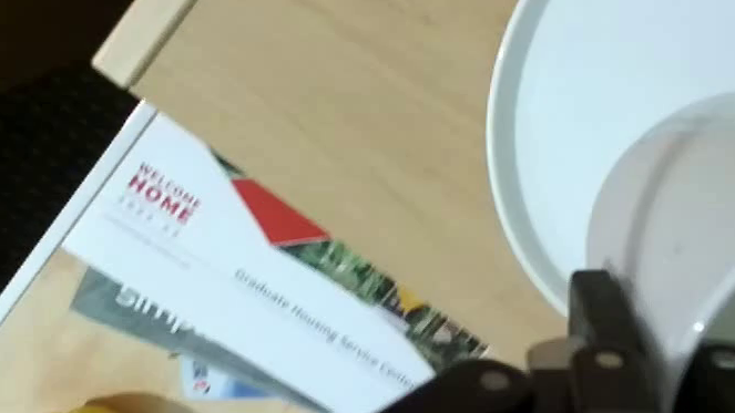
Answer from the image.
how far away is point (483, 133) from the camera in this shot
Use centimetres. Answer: 38.3 cm
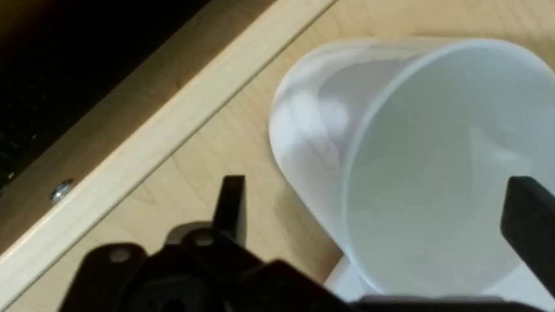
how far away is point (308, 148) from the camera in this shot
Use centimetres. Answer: 17.4 cm
